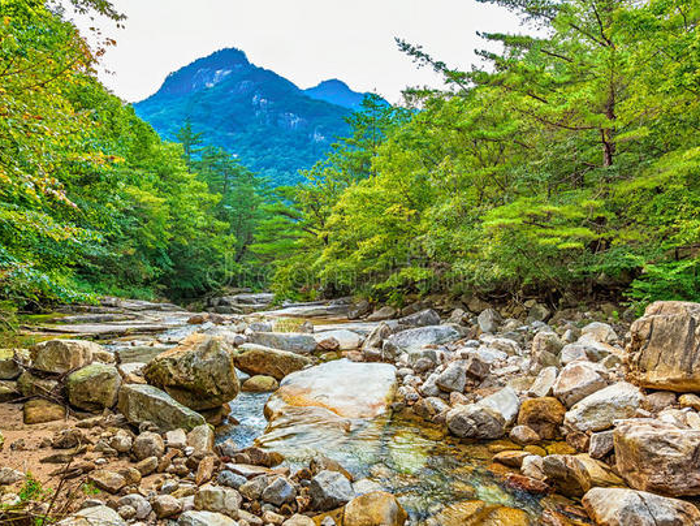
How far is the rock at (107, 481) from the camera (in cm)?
264.1
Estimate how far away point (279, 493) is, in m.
2.859
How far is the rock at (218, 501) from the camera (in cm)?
259.2
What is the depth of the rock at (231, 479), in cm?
294.4
